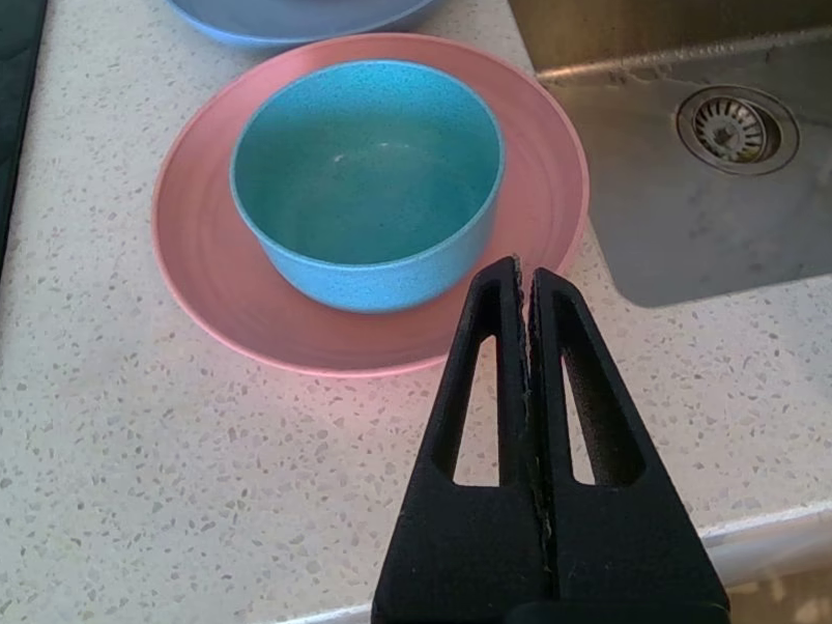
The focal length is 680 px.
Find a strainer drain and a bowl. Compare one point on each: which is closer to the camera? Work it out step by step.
Strainer drain: at (734, 124), depth ≈ 64.5 cm
Bowl: at (370, 150), depth ≈ 31.8 cm
Depths: 31.8 < 64.5
Closer: bowl
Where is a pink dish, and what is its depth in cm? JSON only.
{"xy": [314, 339], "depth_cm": 27.0}
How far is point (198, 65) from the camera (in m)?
0.376
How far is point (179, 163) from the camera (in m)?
0.304
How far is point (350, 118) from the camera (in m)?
0.311
